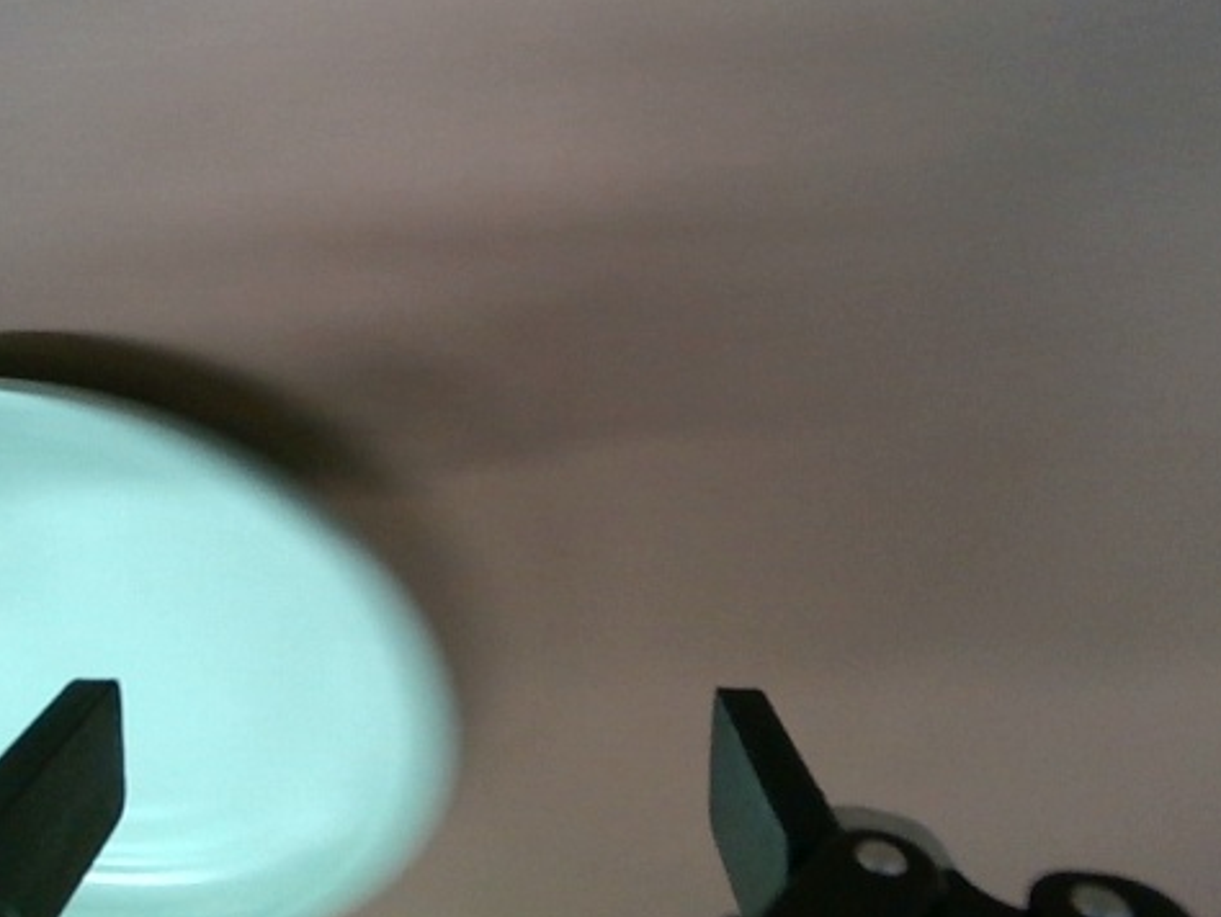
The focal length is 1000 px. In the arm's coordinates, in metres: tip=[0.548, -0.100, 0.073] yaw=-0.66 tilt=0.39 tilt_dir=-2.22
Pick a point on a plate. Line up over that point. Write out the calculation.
Plate: pixel (204, 627)
Going straight down, the gripper lands at: (435, 475)
Offset right in the picture ≈ -0.060 m
Offset up in the picture ≈ -0.043 m
Picture right, in the arm's axes = (cos(yaw), sin(yaw)) = (cos(-0.66), sin(-0.66)) = (0.790, -0.613)
Picture up, in the arm's axes = (-sin(yaw), cos(yaw)) = (0.613, 0.790)
Move = offset right × picture right + offset up × picture up = -0.060 × (0.790, -0.613) + (-0.043) × (0.613, 0.790) = (-0.074, 0.003) m
Target = tip + move = (0.548, -0.100) + (-0.074, 0.003) = (0.474, -0.097) m
Length of the move = √((-0.074)² + 0.003²) = 0.074 m
Lined up before moving (within 0.02 m)? 0.074 ≥ 0.02, so no
